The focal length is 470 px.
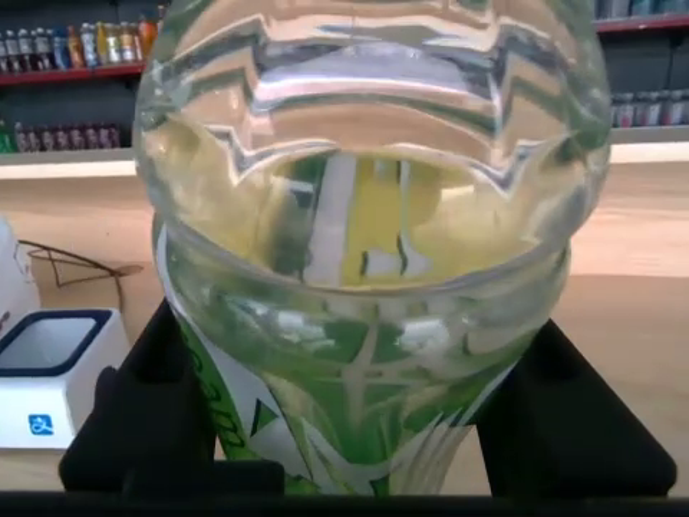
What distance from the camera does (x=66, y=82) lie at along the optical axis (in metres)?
2.01

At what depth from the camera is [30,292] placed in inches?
19.70

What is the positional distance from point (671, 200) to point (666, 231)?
3.8cm

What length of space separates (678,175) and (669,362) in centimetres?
21.4

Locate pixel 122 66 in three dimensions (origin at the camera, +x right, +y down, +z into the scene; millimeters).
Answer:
(-934, -809, 1899)

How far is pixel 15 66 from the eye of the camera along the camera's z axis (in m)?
1.90

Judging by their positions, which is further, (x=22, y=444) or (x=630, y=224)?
(x=630, y=224)

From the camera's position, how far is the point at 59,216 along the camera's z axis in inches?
28.33

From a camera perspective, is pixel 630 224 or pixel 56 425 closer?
pixel 56 425

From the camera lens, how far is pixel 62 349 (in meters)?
0.36

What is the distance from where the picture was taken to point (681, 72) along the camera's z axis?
5.855 ft

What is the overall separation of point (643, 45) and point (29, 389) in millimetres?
2111

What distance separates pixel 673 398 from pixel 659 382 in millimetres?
19

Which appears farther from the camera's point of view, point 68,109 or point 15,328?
point 68,109

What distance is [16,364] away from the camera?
1.147 feet

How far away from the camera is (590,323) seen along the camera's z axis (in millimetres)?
505

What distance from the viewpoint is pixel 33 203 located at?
0.72 meters

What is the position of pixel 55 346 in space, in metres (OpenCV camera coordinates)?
(-0.238, 0.073, 0.368)

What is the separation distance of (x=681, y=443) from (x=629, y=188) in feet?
0.97

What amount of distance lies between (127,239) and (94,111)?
1.72 metres

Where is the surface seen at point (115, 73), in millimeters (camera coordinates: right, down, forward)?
(-977, -789, 1923)

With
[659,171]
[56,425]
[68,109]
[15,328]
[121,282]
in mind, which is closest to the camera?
[56,425]

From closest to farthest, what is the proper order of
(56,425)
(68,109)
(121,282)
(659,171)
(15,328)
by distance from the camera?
(56,425) → (15,328) → (659,171) → (121,282) → (68,109)
